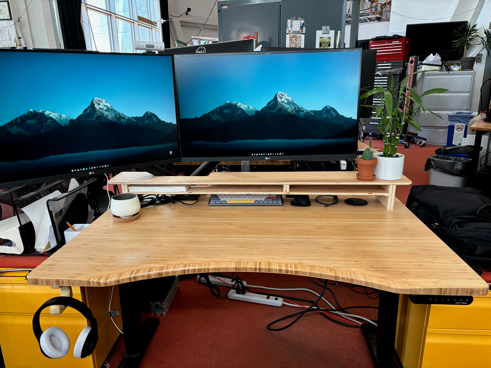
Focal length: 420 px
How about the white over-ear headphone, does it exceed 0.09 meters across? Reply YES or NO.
YES
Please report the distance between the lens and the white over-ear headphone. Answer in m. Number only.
1.193
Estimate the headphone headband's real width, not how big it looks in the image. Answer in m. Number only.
0.165
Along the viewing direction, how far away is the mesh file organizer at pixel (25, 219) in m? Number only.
1.423
